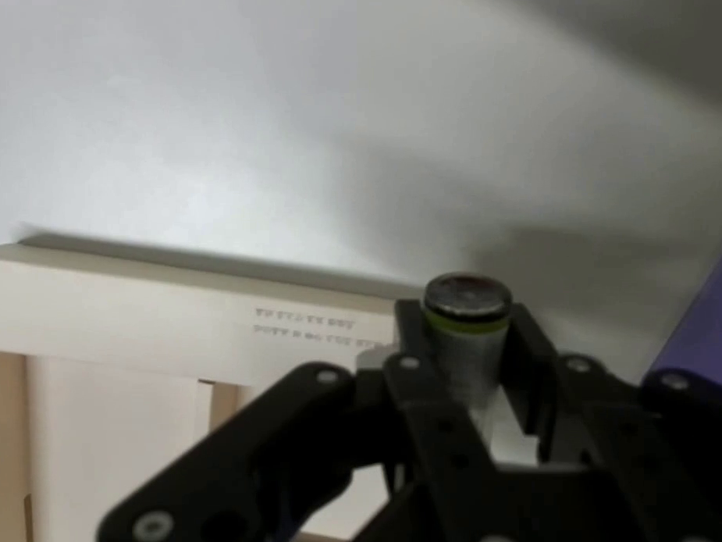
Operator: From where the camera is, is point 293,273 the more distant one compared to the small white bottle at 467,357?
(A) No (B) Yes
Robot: B
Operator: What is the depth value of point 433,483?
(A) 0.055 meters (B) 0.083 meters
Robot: B
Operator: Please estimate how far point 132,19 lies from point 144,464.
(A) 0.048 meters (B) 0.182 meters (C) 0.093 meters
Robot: B
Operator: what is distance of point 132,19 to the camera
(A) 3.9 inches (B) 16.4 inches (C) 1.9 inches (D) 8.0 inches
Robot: D
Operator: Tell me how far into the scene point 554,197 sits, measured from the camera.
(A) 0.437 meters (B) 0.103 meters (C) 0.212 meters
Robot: C
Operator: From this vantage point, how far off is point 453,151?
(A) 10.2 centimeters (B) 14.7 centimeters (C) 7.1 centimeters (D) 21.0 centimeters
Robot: D
